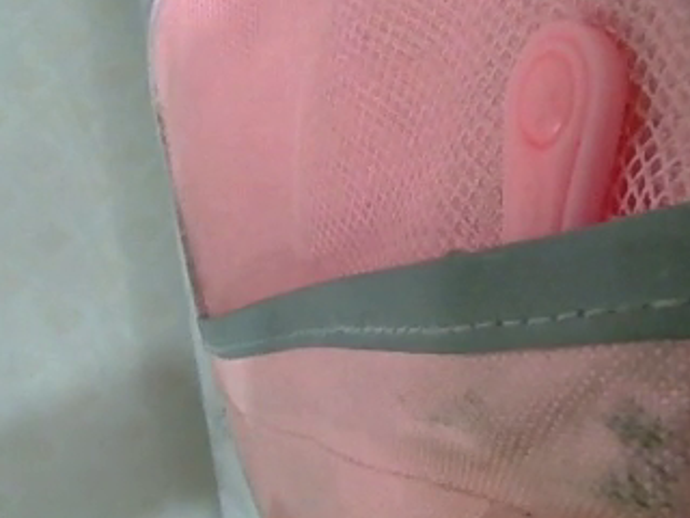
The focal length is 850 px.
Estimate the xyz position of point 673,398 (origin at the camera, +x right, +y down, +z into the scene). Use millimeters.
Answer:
(25, 11, 62)

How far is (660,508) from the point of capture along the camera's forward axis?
6.3cm

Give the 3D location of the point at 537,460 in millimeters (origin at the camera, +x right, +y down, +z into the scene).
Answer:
(18, 19, 76)

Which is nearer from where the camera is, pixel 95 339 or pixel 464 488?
pixel 464 488

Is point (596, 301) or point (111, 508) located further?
point (111, 508)

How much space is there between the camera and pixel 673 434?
0.202ft

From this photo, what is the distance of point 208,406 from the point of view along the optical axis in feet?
2.25

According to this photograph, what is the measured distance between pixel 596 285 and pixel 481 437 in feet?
0.07

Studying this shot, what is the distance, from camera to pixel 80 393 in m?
0.71

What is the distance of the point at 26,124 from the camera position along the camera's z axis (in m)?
0.73

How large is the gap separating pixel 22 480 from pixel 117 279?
172 millimetres

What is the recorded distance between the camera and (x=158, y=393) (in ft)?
2.43

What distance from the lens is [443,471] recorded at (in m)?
0.09

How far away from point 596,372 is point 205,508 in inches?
28.20

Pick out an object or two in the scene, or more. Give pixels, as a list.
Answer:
- grey band (471,298)

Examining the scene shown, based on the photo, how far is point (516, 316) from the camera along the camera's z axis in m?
0.08

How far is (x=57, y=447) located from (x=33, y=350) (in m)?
0.08

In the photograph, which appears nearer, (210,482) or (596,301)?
(596,301)
